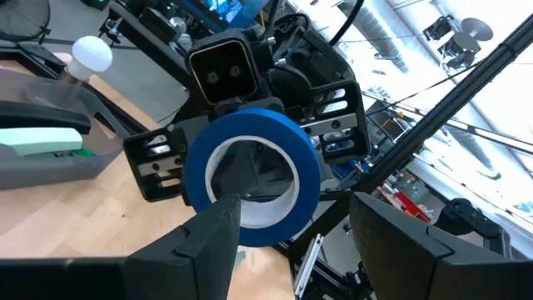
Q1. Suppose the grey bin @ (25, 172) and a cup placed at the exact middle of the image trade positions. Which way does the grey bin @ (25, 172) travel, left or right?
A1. right

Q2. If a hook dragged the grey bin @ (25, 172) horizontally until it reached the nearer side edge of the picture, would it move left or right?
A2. left

